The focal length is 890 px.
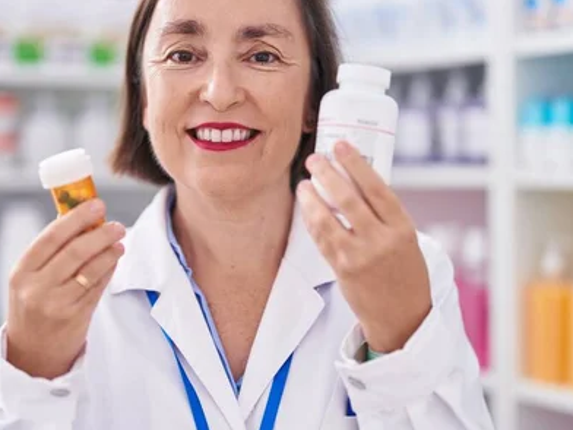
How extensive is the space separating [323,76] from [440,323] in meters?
0.53

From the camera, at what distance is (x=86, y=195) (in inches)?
45.5

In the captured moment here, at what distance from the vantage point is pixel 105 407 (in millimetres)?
1381

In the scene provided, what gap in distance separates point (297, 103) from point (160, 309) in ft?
1.29

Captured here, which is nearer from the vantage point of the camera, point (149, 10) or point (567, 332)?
point (149, 10)

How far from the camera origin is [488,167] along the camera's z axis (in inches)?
105

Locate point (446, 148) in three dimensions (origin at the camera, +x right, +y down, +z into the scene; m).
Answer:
(0.51, -0.21, 2.86)

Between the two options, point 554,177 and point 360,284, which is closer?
point 360,284

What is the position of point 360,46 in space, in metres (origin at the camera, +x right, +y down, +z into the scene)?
(0.26, -0.59, 3.13)

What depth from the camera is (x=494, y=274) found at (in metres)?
2.62

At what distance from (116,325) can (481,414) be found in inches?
22.8

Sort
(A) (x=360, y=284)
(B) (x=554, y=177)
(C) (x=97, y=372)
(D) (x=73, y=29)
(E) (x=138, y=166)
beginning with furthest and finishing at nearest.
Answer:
1. (D) (x=73, y=29)
2. (B) (x=554, y=177)
3. (E) (x=138, y=166)
4. (C) (x=97, y=372)
5. (A) (x=360, y=284)

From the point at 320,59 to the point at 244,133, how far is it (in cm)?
26

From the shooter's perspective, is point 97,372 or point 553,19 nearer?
point 97,372

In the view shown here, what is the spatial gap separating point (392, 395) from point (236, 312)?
1.27ft

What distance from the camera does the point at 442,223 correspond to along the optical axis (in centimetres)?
339

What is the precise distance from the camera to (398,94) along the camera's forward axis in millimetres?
3392

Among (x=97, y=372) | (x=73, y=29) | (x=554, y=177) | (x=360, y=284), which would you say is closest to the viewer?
(x=360, y=284)

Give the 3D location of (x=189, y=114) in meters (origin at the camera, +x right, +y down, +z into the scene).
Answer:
(-0.15, -0.15, 1.34)

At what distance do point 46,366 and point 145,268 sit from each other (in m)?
0.32

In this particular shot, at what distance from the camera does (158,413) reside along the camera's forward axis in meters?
1.36

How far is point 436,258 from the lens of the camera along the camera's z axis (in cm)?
150

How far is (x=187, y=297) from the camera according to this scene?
55.8 inches
